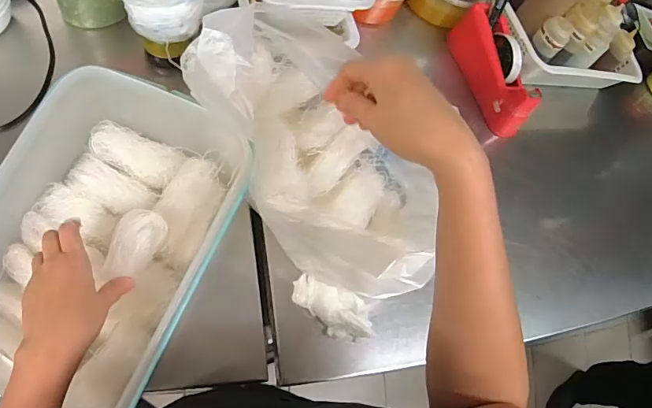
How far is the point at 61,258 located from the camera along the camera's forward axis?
1.208ft

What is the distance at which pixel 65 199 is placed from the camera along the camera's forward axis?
50.8cm

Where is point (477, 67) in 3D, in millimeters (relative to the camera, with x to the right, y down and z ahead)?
(256, -221, 748)

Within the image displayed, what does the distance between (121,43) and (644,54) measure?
1.085 m

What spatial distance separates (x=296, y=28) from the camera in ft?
1.729

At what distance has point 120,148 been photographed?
55.2cm

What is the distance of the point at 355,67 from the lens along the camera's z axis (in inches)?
15.54

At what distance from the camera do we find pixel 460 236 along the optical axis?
0.337 m

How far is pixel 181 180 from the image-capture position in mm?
528

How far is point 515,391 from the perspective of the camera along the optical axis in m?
0.340

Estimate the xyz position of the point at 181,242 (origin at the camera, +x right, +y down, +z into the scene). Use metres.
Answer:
(-0.157, 0.042, 0.513)

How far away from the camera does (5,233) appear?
0.444 metres

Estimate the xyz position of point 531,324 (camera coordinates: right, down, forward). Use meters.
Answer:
(0.331, 0.176, 0.698)
